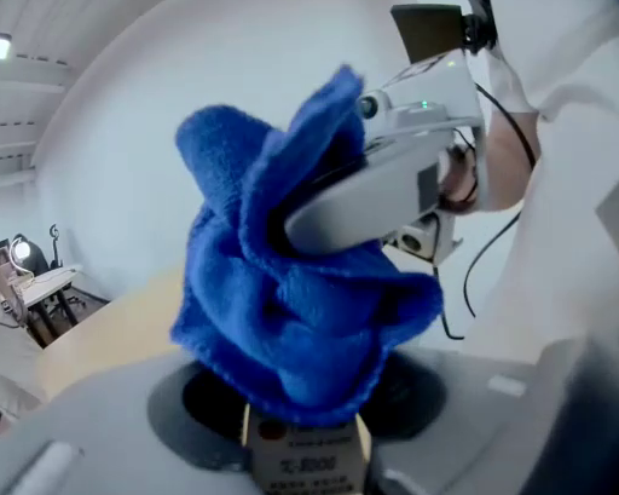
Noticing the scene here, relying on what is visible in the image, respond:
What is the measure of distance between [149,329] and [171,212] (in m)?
0.849

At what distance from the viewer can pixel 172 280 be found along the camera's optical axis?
0.692 metres

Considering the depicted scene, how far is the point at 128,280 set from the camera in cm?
124.7

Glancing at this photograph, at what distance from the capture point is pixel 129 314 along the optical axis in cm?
43.4

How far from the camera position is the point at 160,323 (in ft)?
1.371

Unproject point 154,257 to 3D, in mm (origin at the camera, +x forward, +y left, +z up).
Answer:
(1098, 1176, -77)

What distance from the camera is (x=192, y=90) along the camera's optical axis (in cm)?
68.4

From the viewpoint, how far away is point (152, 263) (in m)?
1.121

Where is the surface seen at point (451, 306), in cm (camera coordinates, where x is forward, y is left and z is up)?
(70.8, -64.2, -26.1)

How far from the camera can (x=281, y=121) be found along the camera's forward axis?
748mm

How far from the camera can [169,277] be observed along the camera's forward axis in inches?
28.32

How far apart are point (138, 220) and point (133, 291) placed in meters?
0.769

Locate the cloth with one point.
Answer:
[294,301]

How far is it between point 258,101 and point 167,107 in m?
0.594

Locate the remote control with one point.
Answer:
(304, 462)
